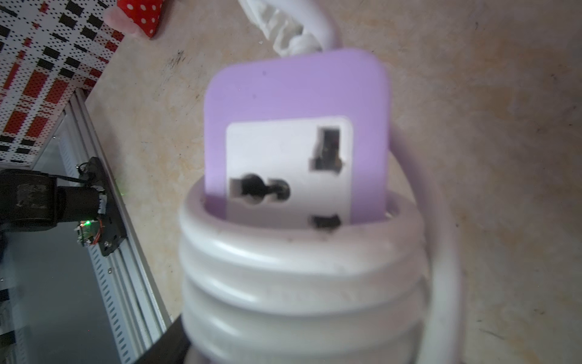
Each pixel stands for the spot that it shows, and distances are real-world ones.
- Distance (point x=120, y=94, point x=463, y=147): 620 mm
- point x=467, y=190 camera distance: 200 mm
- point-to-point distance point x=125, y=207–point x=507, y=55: 603 mm
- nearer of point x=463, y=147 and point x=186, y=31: point x=463, y=147
